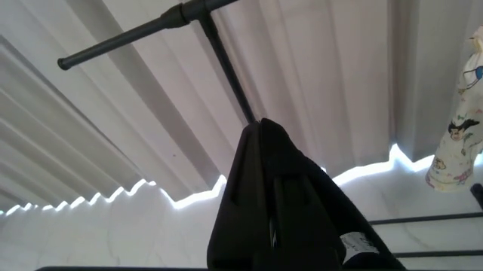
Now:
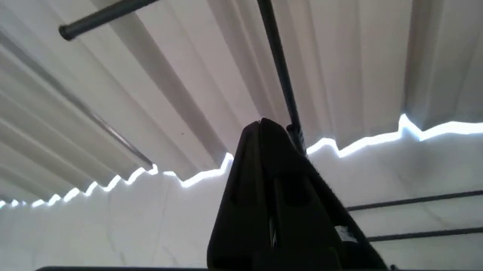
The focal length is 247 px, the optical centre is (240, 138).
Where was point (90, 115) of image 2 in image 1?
[95, 130]
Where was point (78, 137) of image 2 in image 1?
[84, 149]
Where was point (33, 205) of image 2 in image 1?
[43, 210]
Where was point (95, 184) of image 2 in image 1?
[98, 194]
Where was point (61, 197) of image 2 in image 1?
[68, 204]
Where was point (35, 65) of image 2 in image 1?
[49, 86]
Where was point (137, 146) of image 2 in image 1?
[135, 160]
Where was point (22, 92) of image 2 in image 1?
[37, 108]
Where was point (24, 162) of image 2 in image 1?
[37, 171]
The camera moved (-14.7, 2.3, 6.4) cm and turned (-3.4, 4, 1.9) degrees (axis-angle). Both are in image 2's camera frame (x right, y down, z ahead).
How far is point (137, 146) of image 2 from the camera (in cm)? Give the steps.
Same point in image 1: (135, 160)
Lens distortion: small
With the camera's turn undone = (135, 160) rotated by (3.4, -4, -1.9) degrees = (115, 150)
Shift in x = 115 - 137 = -22 px
Pixels from centre = 115 - 240 = -125 px
Depth = (focal length * move right - pixels from centre * move ahead) / shift = (247 * (-14.7) - (-125) * 6.4) / (-22) = (-3630.9 - (-800)) / (-22) = -2830.9 / (-22) = 128.7 cm
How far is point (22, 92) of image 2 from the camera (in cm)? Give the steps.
Same point in image 1: (37, 108)
Lens distortion: too large to triangulate
Depth by eye ~ 115.3 cm
